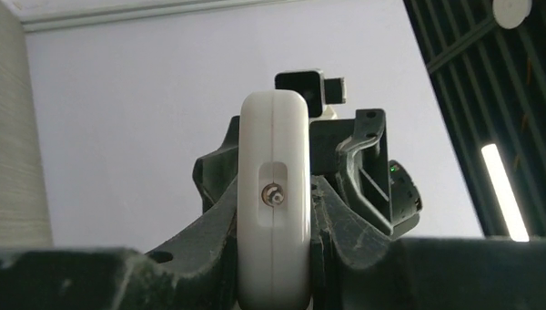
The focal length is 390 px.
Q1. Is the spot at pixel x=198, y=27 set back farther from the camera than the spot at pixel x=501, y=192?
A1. No.

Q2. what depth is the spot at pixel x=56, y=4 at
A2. 0.822 metres.

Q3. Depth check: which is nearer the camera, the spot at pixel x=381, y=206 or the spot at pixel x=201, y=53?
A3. The spot at pixel x=381, y=206.

